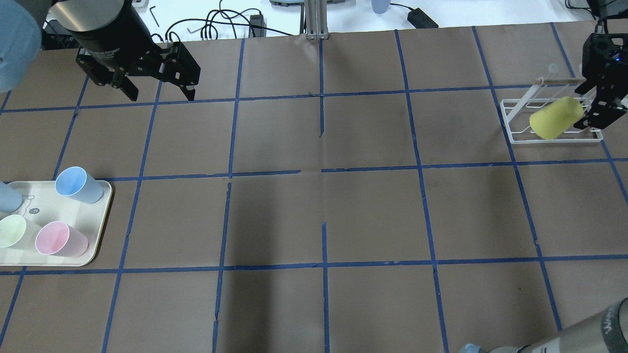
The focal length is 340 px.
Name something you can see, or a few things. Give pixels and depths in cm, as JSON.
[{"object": "black allen key", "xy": [150, 8], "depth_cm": 129.3}, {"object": "black power adapter", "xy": [416, 16], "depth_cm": 116.2}, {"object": "blue cup on desk", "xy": [379, 6], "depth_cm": 118.3}]
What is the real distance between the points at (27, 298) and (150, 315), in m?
0.302
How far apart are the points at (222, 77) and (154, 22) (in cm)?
45.2
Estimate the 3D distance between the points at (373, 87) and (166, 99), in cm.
60.6
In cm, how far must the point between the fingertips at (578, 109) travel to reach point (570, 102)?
3.1
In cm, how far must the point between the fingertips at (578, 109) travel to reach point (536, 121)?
8.0
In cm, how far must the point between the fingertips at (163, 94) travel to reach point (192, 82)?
8.4
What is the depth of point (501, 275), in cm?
75.6
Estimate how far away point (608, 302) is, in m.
0.722
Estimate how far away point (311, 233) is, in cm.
81.9
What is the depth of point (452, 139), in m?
0.902
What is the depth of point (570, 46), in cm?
99.9
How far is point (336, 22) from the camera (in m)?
1.211
